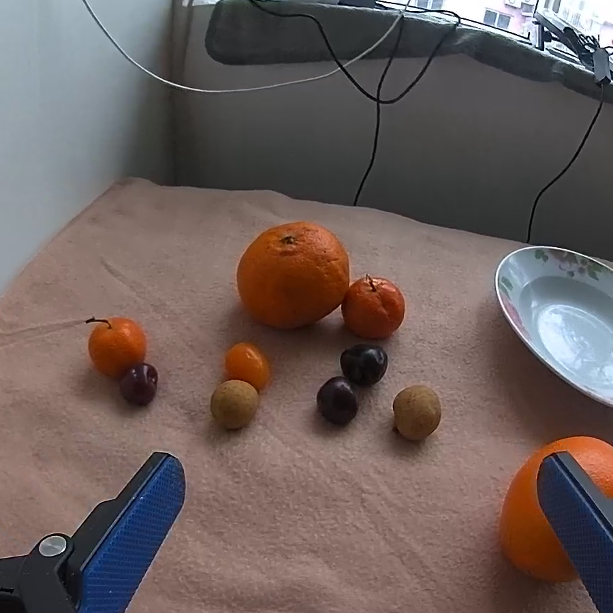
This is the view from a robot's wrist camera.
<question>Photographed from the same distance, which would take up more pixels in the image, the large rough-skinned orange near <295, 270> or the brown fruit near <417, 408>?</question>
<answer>the large rough-skinned orange</answer>
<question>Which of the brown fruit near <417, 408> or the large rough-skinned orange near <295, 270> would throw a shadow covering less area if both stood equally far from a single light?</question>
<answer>the brown fruit</answer>
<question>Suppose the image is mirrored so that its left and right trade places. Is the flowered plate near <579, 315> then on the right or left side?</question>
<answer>left</answer>
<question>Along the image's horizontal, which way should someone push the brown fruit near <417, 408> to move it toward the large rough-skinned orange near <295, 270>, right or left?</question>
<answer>left</answer>
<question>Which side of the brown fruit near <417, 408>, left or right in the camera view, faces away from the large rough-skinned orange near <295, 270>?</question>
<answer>right</answer>
